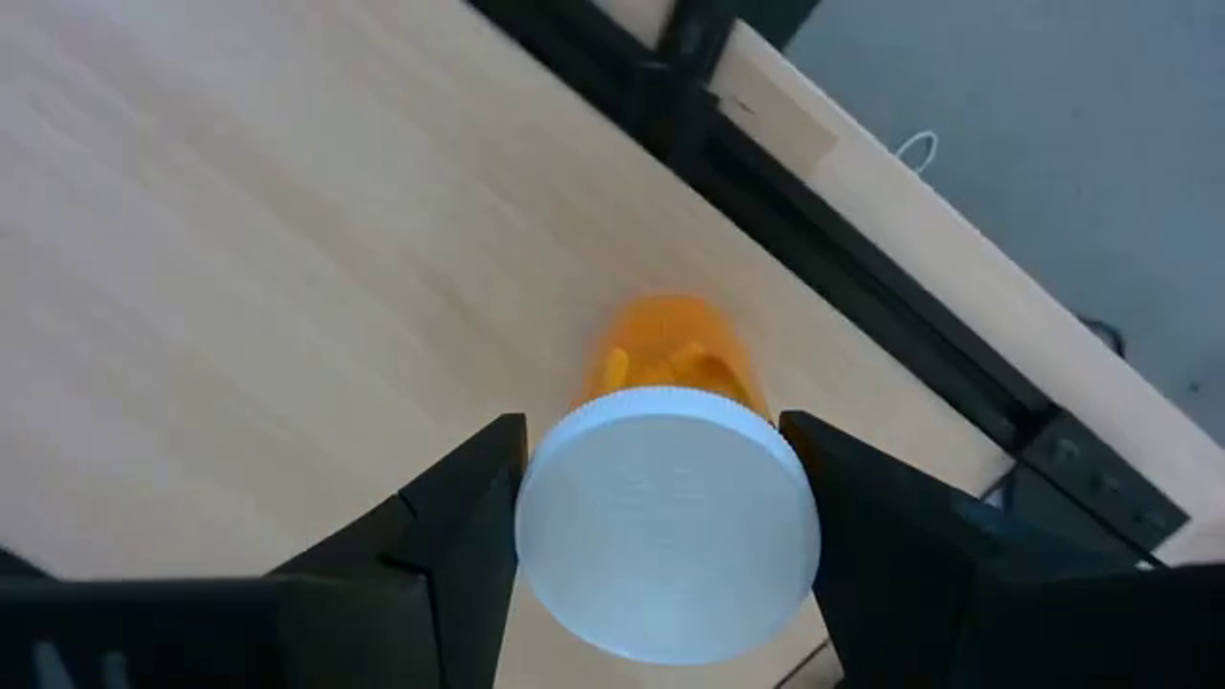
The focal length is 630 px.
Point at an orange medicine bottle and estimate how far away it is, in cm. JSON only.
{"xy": [668, 355], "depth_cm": 14.8}
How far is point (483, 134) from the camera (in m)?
0.144
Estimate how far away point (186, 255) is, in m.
0.153
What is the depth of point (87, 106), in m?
0.144
